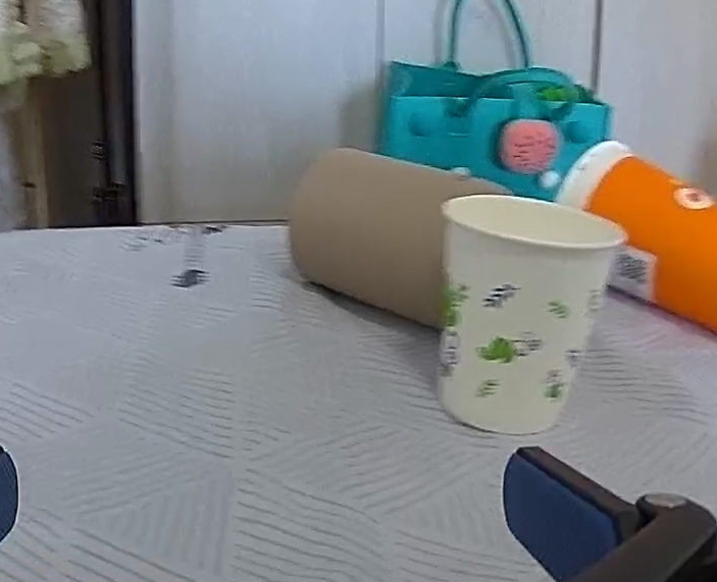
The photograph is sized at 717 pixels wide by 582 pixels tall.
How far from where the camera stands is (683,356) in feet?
1.195

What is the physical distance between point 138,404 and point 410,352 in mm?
128

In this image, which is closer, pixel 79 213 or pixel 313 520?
pixel 313 520

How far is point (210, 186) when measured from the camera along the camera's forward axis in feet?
3.531

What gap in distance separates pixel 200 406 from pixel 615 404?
17.6 cm

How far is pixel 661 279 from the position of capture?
39.8cm

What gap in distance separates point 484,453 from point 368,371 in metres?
0.073

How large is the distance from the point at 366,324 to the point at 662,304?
0.171 meters

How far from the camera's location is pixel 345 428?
29.1cm

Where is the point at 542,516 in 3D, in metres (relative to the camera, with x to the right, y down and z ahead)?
(0.032, 0.039, 0.126)

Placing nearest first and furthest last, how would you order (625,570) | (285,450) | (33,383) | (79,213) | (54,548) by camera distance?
(625,570) < (54,548) < (285,450) < (33,383) < (79,213)

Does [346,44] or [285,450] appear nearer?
[285,450]

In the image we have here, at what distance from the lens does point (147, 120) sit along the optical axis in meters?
1.021

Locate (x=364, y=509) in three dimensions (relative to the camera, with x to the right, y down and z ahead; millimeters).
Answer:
(3, 72, 246)

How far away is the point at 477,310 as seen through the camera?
0.913 ft

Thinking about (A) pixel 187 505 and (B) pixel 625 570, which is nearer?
(B) pixel 625 570

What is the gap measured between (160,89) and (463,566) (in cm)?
92.0

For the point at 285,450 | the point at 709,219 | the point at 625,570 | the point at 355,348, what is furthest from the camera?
the point at 709,219

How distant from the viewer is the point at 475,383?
0.289 m

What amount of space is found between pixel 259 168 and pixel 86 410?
32.65 inches

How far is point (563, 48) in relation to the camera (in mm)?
1107

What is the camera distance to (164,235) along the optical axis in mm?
466

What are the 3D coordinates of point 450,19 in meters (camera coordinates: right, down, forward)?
(0.135, -0.375, 1.016)
